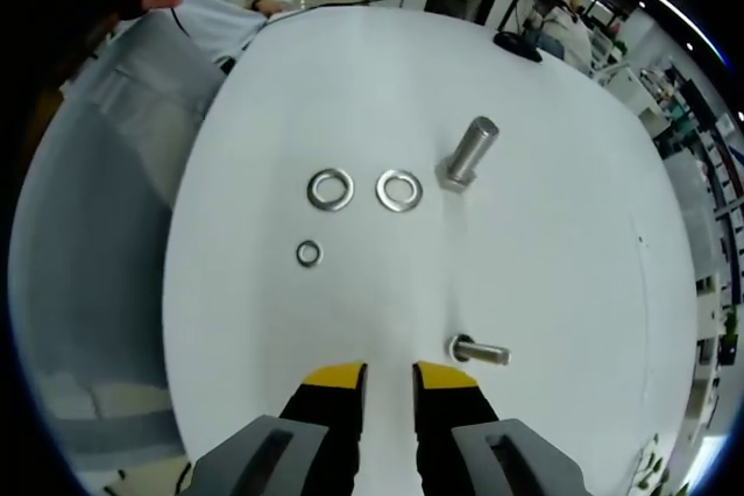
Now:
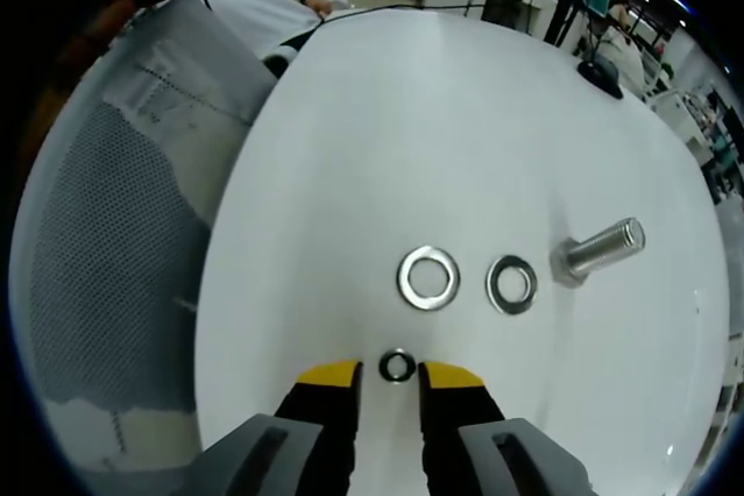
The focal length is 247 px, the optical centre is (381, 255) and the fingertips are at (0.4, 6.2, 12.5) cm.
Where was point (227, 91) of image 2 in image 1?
[186, 89]
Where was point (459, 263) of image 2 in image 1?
[354, 179]
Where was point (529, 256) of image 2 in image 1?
[414, 170]
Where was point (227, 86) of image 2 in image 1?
[186, 86]
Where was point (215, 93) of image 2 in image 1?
[177, 92]
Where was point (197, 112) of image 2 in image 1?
[162, 108]
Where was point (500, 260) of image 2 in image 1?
[388, 174]
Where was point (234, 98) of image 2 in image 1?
[192, 95]
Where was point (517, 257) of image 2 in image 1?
[403, 171]
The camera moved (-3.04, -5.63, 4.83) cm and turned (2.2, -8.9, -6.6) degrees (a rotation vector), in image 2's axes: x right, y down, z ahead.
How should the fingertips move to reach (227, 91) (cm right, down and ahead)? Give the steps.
Same point in image 1: (186, 89)
Lens distortion: too large to triangulate
Depth ≈ 16.0 cm
Right of the camera ≈ -14.5 cm
Down from the camera ≈ -15.4 cm
From the fingertips = (right, down, depth) − fingertips = (-14.5, -15.4, 16.0) − (0.4, 6.2, 12.5) = (-14.9, -21.6, 3.5) cm
Is that point where the fingertips would close? no
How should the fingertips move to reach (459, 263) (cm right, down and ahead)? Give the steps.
Same point in image 1: (354, 179)
Lens distortion: small
Without the rotation = (354, 179) rotated by (-2.2, 8.9, 6.6) degrees = (401, 189)
Parallax in y = 189 − 263 = -74 px
Pixels from centre = 189 − 255 = -66 px
Depth = (focal length × move down − pixels from centre × move ahead) ÷ parallax = (247 × (-5.63) − (-66) × 4.83) ÷ (-74) = (-1390.61 − (-318.78)) ÷ (-74) = -1071.83 ÷ (-74) = 14.5 cm
Right of the camera = (x − centre x) × depth ÷ focal length = (459 − 381) × 14.5 ÷ 247 = 4.6 cm
Down from the camera = (y − centre y) × depth ÷ focal length = (263 − 255) × 14.5 ÷ 247 = 0.5 cm
From the fingertips = (right, down, depth) − fingertips = (4.6, 0.5, 14.5) − (0.4, 6.2, 12.5) = (4.2, -5.7, 2.0) cm
Is that point where the fingertips would close? no
